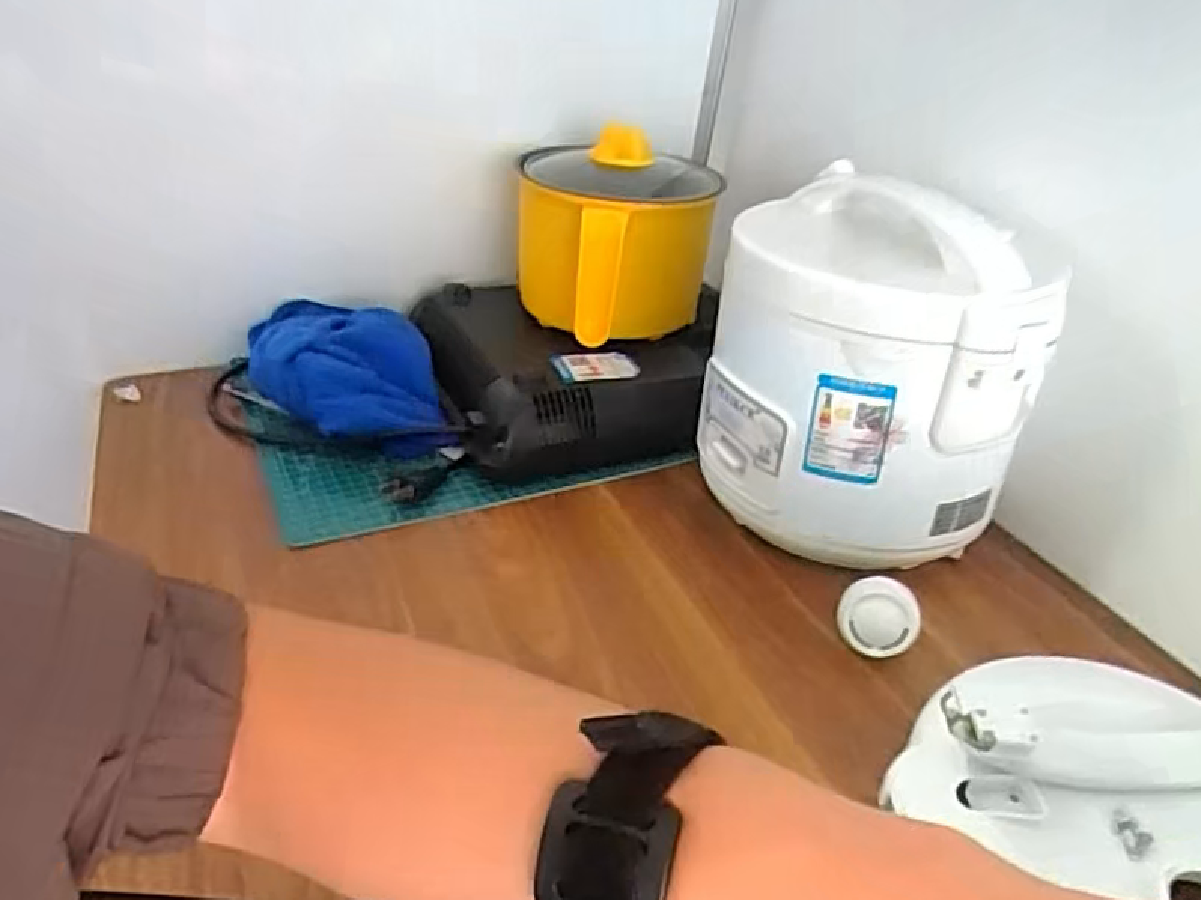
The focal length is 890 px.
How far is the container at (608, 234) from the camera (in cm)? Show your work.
Opposite edges: (621, 122), (621, 340)
Real size ~ 18.2 cm
Size in pixels = 340 - 122 = 218 px
Distance from the camera = focal length * real size / size in pixels = 890 * 18.2 / 218 = 74.3 cm
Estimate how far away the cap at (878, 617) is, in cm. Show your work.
Opposite edges: (835, 617), (922, 617)
Real size ~ 5.0 cm
Size in pixels = 922 - 835 = 87 px
Distance from the camera = focal length * real size / size in pixels = 890 * 5.0 / 87 = 51.1 cm
